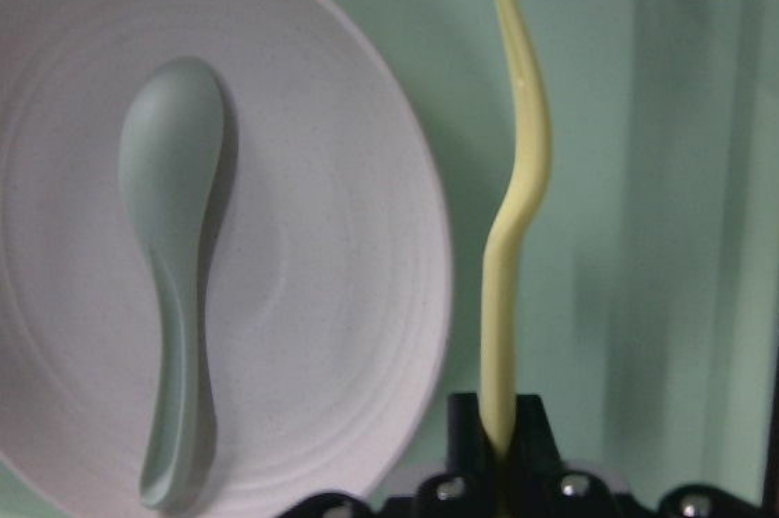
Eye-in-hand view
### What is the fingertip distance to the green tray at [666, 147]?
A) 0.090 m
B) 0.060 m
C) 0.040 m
A

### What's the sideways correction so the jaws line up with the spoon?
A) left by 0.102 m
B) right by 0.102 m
A

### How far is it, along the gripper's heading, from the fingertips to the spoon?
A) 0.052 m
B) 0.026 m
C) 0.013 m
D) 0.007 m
A

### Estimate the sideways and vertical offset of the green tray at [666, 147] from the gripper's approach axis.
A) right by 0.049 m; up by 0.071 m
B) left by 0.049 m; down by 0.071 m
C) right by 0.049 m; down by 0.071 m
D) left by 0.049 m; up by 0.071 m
A

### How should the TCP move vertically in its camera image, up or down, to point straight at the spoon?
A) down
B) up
B

